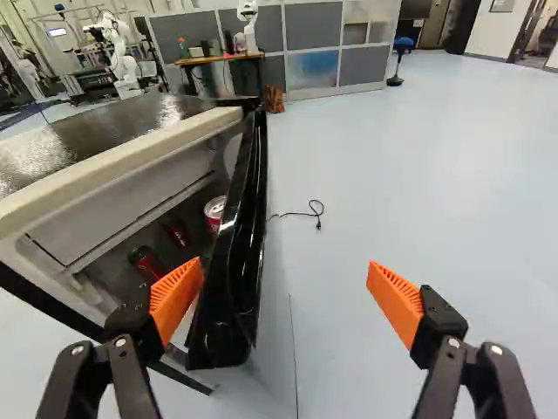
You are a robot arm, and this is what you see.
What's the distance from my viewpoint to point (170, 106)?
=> 46.0 centimetres
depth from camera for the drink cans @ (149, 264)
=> 55.1 centimetres
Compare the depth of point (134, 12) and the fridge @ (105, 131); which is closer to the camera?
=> The fridge @ (105, 131)
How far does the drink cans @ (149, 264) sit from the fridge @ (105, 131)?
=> 34.0 centimetres
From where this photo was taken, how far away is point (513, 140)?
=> 199.0 centimetres
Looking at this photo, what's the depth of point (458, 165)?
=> 172.6 centimetres
